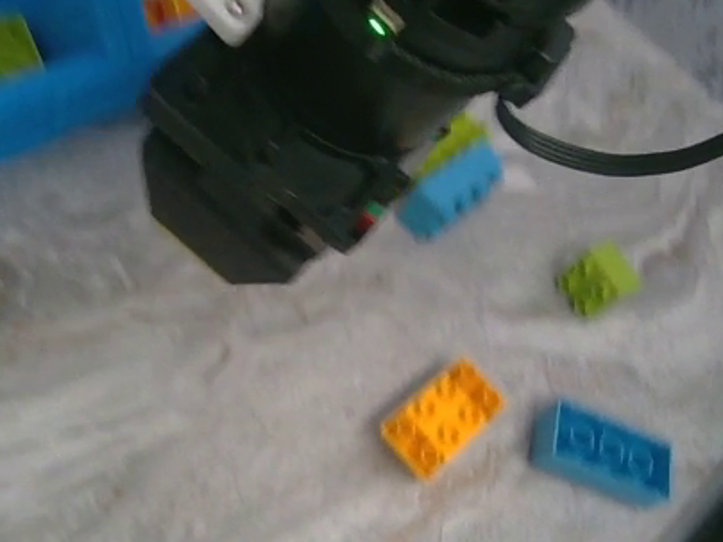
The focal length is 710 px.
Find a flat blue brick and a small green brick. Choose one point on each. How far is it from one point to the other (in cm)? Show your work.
Flat blue brick: at (600, 449), depth: about 34.0 cm
Small green brick: at (596, 274), depth: about 38.8 cm
Difference across the image: about 9.1 cm
Depth difference = 38.8 - 34.0 = 4.8 cm
Straight-line distance = sqrt(difference across the image^2 + depth difference^2) = sqrt(9.1^2 + 4.8^2) = 10.3 cm
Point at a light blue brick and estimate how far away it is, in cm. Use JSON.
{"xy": [451, 190], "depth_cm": 38.6}
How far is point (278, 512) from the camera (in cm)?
31.1
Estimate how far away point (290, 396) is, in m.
0.34
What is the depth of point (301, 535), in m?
0.31
